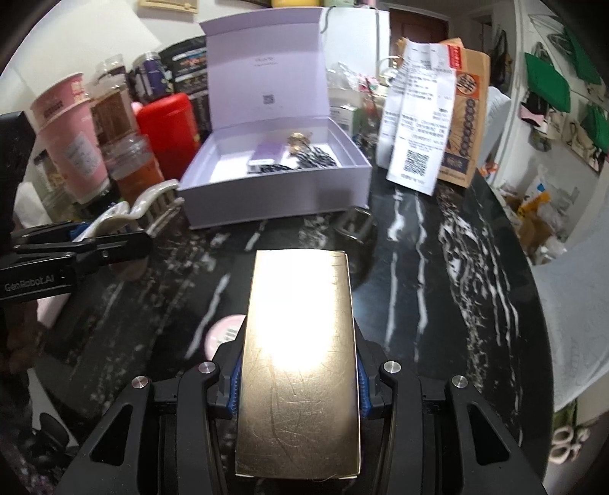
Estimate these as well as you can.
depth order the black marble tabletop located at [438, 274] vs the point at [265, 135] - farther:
The point at [265, 135]
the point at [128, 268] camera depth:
13.1 cm
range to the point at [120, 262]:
11.8 cm
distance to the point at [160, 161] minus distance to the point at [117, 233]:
19.5 cm
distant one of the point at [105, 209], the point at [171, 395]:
The point at [105, 209]
